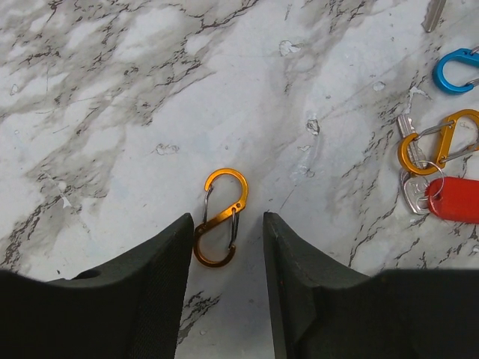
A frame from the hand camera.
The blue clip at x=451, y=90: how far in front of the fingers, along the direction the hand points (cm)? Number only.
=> 4.9
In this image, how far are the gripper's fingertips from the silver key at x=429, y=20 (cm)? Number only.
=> 15.2
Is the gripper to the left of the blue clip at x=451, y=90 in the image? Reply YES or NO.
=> YES
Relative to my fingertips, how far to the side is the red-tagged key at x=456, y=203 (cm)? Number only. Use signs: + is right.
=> +11.5
